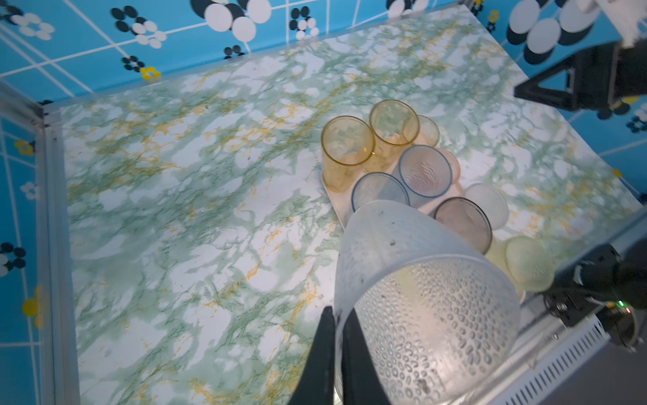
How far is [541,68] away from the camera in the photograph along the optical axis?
25.83 inches

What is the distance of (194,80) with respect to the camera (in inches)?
20.87

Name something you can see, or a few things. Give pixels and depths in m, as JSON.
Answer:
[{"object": "frosted dimpled tumbler", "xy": [420, 298], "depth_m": 0.134}]

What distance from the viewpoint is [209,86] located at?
528 millimetres

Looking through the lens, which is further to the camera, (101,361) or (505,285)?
(101,361)

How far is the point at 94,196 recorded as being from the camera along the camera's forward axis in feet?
1.375

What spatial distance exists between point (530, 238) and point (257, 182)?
485 millimetres

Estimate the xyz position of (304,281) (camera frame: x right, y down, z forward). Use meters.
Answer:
(-0.059, 0.156, 0.402)

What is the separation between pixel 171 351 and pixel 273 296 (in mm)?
164

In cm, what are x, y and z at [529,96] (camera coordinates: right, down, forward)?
(27.5, -12.2, 32.6)

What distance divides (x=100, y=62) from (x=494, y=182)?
2.918ft

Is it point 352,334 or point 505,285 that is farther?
point 505,285

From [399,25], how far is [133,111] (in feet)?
2.319

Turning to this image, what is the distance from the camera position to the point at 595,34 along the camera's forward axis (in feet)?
1.784

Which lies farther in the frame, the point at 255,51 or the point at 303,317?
the point at 255,51

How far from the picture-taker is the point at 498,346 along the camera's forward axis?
10.5 centimetres

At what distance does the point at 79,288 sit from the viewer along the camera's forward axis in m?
0.367

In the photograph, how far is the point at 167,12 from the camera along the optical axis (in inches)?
18.29
